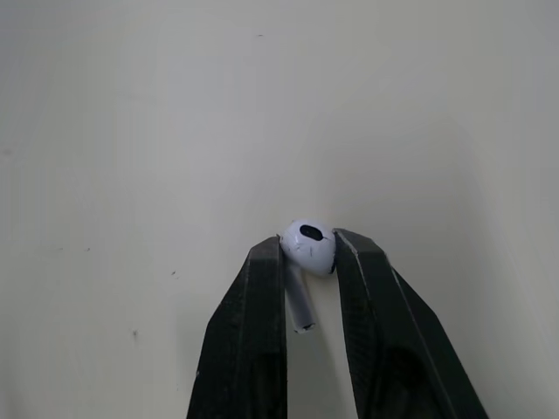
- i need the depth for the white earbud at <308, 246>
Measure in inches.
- Approximately 3.6 inches.
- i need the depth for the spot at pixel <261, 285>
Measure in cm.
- Maybe 7.3 centimeters.
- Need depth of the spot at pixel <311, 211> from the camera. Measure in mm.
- The camera is 108 millimeters from the spot at pixel <311, 211>.
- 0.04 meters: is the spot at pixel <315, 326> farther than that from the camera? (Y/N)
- Y.
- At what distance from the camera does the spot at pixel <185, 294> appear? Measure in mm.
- Somewhere near 104 millimeters.
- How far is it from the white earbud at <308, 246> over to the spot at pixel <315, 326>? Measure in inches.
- Straight line: 1.0 inches.
